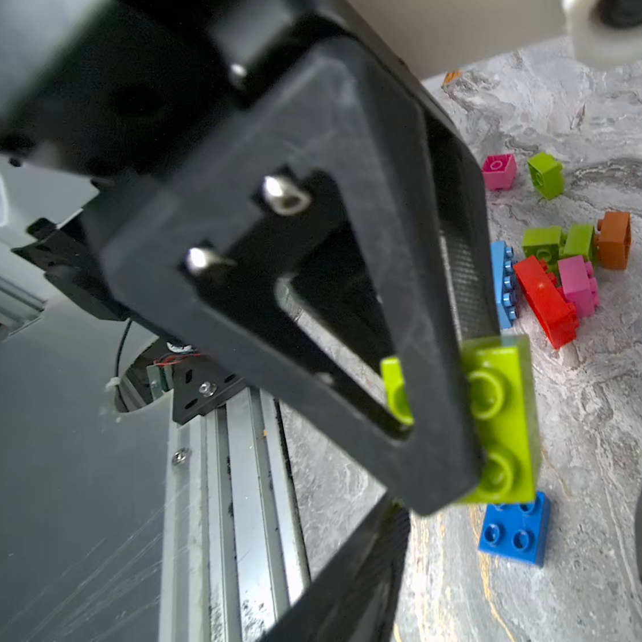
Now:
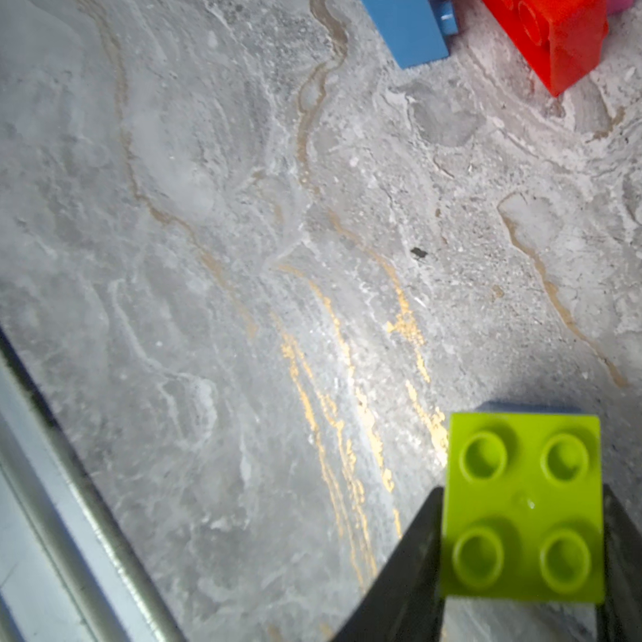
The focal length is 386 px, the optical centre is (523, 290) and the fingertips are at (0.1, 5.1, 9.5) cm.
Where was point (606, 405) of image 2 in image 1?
[559, 505]
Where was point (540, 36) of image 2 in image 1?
[547, 325]
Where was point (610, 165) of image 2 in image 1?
[577, 383]
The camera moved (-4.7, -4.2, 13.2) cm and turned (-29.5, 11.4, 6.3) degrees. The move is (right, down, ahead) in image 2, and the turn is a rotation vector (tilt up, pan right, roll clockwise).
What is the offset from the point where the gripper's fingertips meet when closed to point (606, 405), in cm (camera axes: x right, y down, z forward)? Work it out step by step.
In image 1: (559, 505)
Lens distortion: small, but non-square pixels can throw off triangulation
Depth by eye ≈ 11.7 cm
Right of the camera ≈ 2.5 cm
Down from the camera ≈ 3.3 cm
From the fingertips = (right, down, depth) - fingertips = (2.5, 3.3, 11.7) - (0.1, 5.1, 9.5) = (2.4, -1.8, 2.2) cm
Between the fingers? no
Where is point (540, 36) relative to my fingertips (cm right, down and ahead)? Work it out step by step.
In image 1: (547, 325)
Lens distortion: small
Corrected for the turn = (547, 325) rotated by (29.5, -11.4, -6.3) degrees = (459, 116)
Parallax in x = 459 - 540 = -81 px
Pixels from centre = 459 - 523 = -64 px
Depth = (focal length × move right - pixels from centre × move ahead) / parallax = (386 × (-4.7) - (-64) × 13.2) / (-81) = (-1814.2 - (-844.8)) / (-81) = -969.4 / (-81) = 12.0 cm
Right of the camera ≈ 0.6 cm
Down from the camera ≈ -7.4 cm
From the fingertips = (right, down, depth) - fingertips = (0.6, -7.4, 12.0) - (0.1, 5.1, 9.5) = (0.5, -12.5, 2.5) cm
Between the fingers? no
